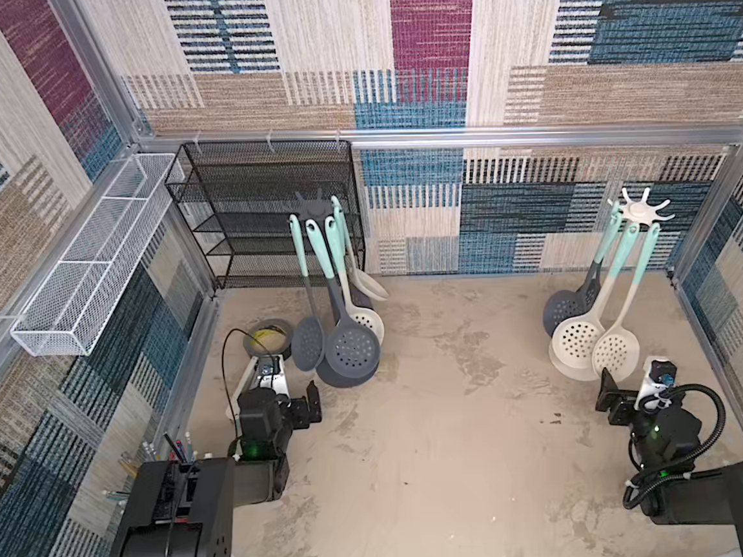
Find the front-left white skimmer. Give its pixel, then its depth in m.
(365, 322), 0.954 m
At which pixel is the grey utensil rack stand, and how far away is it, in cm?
(315, 209), 76.2 cm
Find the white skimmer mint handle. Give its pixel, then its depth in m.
(370, 286), 1.065 m
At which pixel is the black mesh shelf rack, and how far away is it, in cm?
(239, 195), 108.2 cm
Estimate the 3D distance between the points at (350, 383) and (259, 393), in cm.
30.1
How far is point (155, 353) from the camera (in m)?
1.03
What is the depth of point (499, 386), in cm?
103.5
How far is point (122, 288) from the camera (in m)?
0.75
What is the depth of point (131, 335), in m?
0.94
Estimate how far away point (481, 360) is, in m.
1.07
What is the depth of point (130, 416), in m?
0.93
